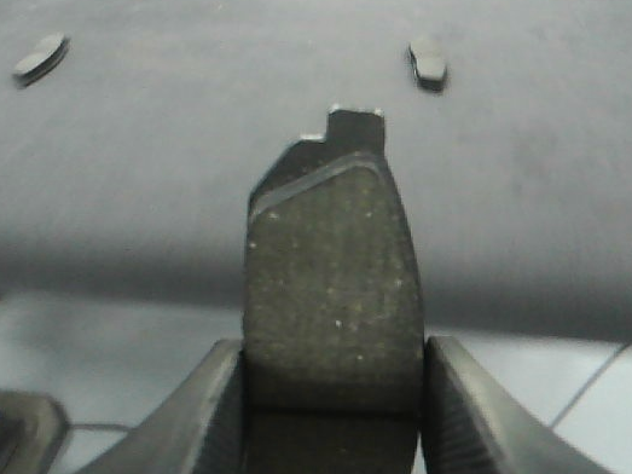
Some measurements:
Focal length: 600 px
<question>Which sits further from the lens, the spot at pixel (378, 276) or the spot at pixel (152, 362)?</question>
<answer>the spot at pixel (152, 362)</answer>
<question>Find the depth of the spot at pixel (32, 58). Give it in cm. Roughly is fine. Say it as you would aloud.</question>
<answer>seventy centimetres</answer>
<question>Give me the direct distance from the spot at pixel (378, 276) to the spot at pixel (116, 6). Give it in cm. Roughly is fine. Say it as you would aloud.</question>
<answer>eighty-four centimetres</answer>
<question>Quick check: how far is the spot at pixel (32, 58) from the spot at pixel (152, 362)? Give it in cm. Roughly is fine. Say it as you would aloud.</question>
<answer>sixty centimetres</answer>
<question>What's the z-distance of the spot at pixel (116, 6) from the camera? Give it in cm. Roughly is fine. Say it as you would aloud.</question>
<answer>eighty-three centimetres</answer>
